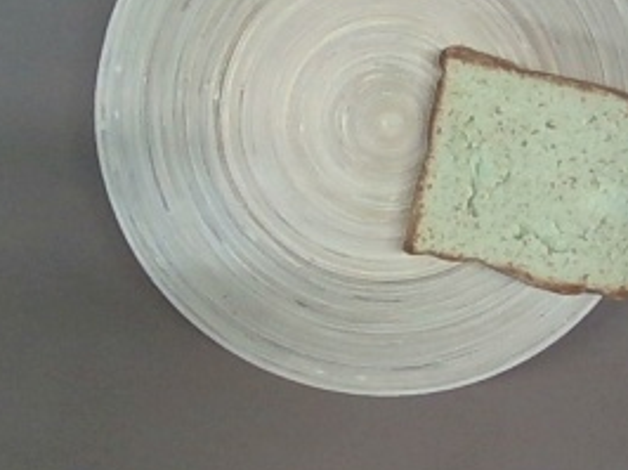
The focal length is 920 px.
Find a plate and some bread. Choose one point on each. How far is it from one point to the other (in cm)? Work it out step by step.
Plate: at (286, 15), depth ≈ 50.1 cm
Bread: at (555, 180), depth ≈ 48.2 cm
Gap across the image ≈ 17.1 cm
Depth gap = 50.1 - 48.2 = 1.9 cm
Straight-line distance = √(gap across the image² + depth gap²) = √(17.1² + 1.9²) = 17.2 cm
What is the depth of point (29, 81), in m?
0.525
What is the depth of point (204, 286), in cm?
51.1
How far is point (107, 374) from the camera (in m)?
0.556
